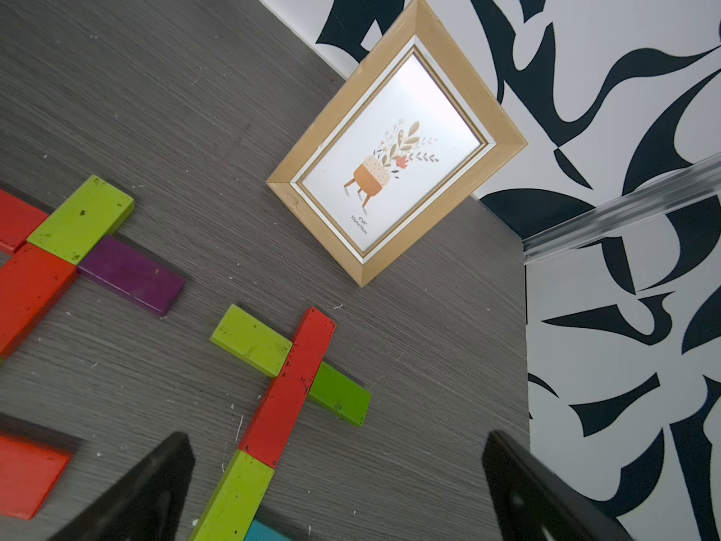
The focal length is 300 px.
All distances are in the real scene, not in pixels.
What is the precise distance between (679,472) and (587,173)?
38.1cm

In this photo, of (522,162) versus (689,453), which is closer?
(689,453)

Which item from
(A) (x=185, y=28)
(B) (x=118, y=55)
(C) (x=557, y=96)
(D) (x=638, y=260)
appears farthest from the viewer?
(D) (x=638, y=260)

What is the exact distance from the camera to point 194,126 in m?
0.28

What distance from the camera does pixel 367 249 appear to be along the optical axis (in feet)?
1.03

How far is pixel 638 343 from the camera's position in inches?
16.86

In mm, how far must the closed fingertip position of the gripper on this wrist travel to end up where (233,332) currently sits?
165

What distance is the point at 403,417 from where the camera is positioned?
312mm

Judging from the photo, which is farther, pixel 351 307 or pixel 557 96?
pixel 557 96

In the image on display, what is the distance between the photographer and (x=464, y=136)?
26.9cm

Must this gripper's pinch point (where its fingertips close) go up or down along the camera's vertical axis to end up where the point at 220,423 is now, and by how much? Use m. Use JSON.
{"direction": "down", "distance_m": 0.054}

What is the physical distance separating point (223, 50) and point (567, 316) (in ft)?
2.01

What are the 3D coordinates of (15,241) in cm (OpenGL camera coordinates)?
(-21.5, 1.7, -17.5)

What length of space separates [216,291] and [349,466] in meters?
0.18

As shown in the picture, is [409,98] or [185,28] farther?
[185,28]

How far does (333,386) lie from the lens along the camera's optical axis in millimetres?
265

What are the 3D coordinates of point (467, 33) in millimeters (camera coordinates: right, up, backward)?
(139, 290, -409)

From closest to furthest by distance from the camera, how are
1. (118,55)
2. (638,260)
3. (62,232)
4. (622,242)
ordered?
1. (62,232)
2. (118,55)
3. (638,260)
4. (622,242)

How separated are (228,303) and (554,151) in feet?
1.71

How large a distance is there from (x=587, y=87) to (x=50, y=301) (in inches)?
23.76

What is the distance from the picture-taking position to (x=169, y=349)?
8.41 inches

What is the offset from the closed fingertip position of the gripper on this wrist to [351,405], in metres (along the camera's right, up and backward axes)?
(-0.004, -0.061, -0.174)

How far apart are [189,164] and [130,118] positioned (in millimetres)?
57

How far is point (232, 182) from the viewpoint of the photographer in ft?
0.94

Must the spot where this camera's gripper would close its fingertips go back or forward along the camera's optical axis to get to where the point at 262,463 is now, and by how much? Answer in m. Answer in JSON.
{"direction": "forward", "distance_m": 0.117}

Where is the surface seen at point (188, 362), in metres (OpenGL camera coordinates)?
(-0.129, -0.064, -0.218)

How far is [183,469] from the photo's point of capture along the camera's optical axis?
0.282 ft
